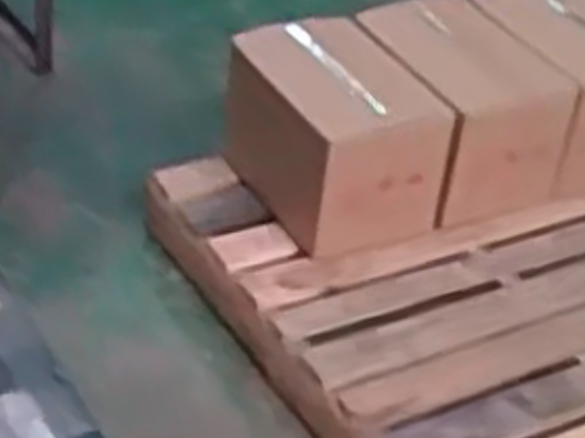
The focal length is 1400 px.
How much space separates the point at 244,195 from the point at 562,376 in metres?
0.58

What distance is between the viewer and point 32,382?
3.234ft

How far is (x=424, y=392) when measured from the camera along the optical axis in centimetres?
201.4

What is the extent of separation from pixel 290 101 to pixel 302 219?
18.5 centimetres

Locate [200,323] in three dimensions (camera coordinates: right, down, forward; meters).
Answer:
(-0.144, 0.163, 2.175)

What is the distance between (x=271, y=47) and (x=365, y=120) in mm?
227

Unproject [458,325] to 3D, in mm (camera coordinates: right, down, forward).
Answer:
(253, 163, 2146)

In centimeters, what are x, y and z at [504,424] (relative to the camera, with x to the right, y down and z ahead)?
(29.8, 29.0, 197.9)

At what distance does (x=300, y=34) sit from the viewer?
2.15 meters

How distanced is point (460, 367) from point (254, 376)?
30.5 cm

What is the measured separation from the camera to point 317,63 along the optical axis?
6.909 feet

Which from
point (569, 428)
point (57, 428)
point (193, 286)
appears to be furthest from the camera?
point (193, 286)

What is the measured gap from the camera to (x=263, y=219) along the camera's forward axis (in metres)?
2.27

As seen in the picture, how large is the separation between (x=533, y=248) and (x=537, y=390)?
38.8 cm

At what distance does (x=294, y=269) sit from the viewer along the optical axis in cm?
217.6

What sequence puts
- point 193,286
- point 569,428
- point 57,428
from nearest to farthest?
point 57,428, point 569,428, point 193,286

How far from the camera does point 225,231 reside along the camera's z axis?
2218 mm

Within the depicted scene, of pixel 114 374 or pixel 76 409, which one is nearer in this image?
pixel 76 409

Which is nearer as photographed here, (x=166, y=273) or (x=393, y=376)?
(x=393, y=376)

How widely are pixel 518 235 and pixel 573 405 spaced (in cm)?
45.1

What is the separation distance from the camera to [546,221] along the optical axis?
7.982ft

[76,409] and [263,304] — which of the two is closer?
[76,409]

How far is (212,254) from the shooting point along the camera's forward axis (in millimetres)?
2191
